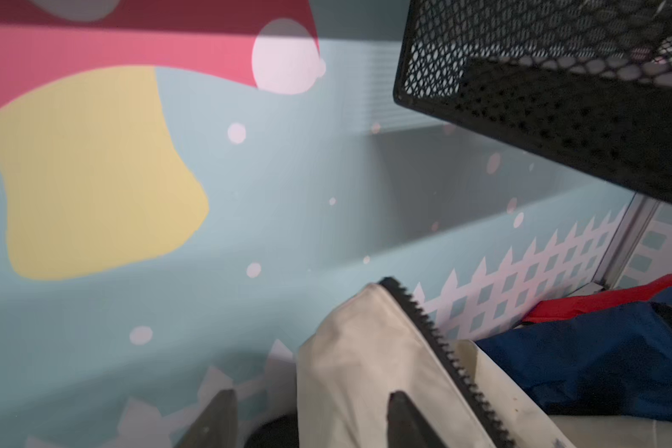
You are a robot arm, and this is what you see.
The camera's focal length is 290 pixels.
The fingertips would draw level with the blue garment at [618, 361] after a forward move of 12 centimeters.
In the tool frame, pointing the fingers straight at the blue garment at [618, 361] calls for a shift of 27 centimeters right and 11 centimeters down.
